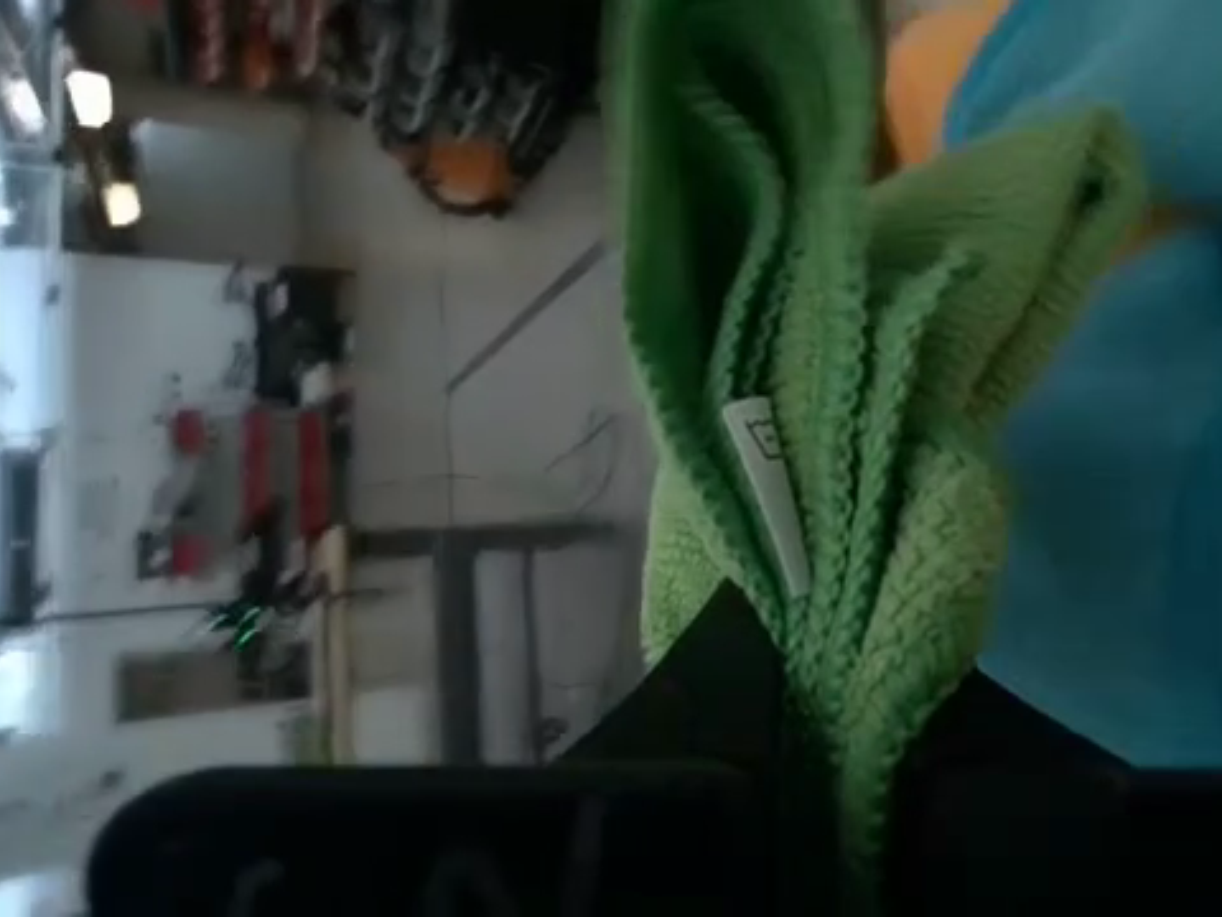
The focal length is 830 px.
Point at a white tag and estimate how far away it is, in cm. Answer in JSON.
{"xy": [749, 416], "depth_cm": 9.0}
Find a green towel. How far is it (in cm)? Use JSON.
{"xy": [861, 304], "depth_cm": 8.8}
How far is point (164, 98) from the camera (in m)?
3.445
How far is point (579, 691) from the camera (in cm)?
235.8
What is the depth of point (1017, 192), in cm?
10.1
